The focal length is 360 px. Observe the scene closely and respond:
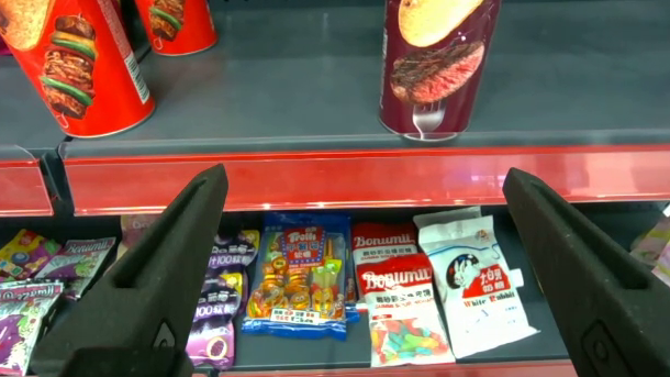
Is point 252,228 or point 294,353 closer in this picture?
point 294,353

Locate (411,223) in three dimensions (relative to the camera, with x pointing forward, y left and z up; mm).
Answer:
(699, -148, -68)

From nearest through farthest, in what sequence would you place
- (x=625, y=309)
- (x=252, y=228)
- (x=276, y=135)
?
(x=625, y=309), (x=276, y=135), (x=252, y=228)

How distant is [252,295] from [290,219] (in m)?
0.16

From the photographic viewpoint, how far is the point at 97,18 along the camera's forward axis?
0.746ft

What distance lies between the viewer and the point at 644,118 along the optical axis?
26.4cm

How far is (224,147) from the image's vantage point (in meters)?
0.25

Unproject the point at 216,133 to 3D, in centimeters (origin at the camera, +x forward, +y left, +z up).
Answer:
(25.8, 8.3, 3.9)

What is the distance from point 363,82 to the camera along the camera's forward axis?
1.029 feet

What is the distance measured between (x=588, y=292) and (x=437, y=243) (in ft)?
1.83

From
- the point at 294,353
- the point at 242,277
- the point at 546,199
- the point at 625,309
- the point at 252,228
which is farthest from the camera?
the point at 252,228

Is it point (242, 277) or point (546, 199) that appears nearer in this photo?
point (546, 199)

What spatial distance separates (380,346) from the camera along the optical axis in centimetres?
54.2

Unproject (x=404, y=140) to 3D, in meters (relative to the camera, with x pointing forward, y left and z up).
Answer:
(0.243, -0.047, 0.032)

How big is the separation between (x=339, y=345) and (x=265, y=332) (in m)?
0.12

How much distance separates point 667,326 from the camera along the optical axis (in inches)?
2.57

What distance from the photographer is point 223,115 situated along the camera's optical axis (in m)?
0.28

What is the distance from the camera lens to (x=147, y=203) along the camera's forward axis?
0.26 meters

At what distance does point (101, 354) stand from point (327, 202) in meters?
0.19

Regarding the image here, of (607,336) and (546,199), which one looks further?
(546,199)

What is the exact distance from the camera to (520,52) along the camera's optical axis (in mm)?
353

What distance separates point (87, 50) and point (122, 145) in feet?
0.20

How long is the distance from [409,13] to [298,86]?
0.437ft
